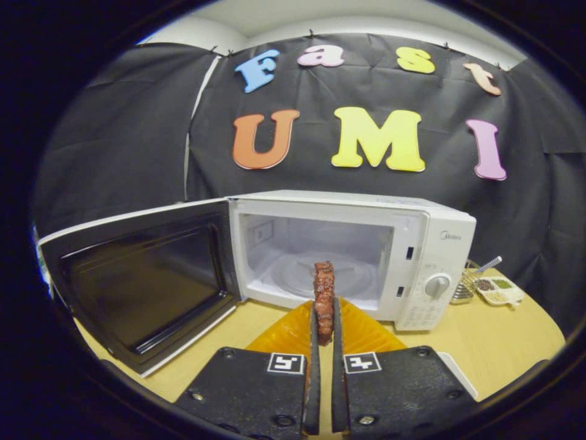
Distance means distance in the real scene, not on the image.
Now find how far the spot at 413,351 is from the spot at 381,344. ~2.0 cm.
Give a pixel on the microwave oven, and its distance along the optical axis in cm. 345,256, 56.8 cm
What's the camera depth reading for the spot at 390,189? ~63.3 cm.
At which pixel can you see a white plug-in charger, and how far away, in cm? White plug-in charger not visible.
